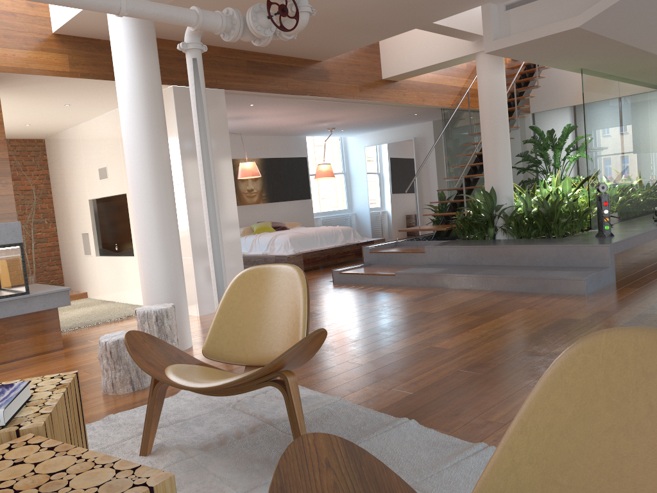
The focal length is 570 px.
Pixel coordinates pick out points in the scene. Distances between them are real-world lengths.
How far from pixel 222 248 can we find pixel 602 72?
5580 mm

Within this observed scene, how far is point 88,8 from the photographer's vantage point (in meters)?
3.13

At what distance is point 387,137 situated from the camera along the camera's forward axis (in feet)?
38.9

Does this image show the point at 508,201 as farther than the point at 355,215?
No

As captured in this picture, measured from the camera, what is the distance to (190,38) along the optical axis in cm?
376

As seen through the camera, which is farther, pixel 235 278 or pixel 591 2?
pixel 591 2

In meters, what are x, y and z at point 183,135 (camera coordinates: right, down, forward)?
(-1.42, -1.09, 5.57)

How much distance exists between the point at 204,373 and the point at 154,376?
22cm

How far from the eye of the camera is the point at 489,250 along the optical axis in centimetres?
618

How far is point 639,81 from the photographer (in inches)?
316

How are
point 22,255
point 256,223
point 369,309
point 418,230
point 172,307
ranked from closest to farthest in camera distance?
point 172,307, point 22,255, point 369,309, point 418,230, point 256,223

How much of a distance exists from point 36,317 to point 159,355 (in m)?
2.64

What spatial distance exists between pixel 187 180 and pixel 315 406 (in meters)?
3.38

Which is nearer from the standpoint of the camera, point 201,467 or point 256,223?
point 201,467

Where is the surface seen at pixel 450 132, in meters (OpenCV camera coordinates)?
(1.94, -1.81, 9.03)

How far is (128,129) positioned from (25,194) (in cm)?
462

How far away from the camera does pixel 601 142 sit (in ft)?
23.0

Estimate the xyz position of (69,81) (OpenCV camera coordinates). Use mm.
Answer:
(-2259, -1436, 4965)

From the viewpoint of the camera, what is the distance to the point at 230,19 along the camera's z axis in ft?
12.3

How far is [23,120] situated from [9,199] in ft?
8.22

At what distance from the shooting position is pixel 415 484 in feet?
6.57

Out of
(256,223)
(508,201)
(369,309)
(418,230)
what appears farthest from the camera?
(256,223)

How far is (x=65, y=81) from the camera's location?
16.2ft
